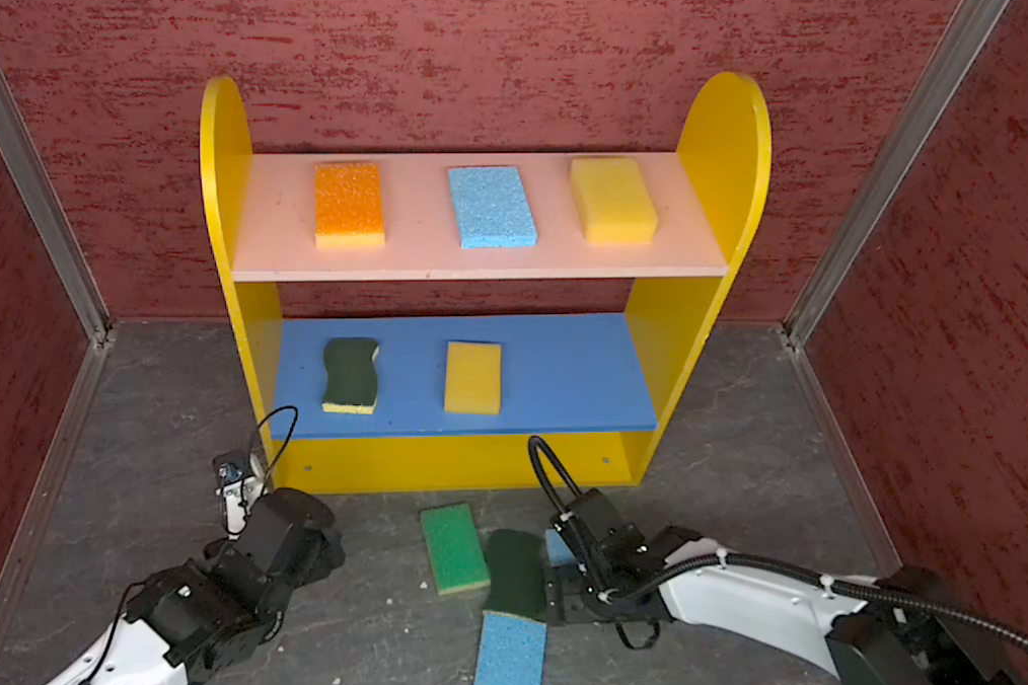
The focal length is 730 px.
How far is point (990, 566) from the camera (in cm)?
86.0
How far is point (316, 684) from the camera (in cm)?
86.9
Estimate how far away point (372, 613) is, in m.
0.925
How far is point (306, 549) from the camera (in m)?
0.605
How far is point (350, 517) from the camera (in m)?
1.014
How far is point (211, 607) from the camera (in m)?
0.549
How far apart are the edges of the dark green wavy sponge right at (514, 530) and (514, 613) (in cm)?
11.2
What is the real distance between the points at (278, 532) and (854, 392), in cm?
95.1
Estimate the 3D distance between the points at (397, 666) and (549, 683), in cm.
18.1
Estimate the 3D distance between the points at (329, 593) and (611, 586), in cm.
39.4
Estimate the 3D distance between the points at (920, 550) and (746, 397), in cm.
30.7
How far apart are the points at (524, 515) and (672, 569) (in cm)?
39.2
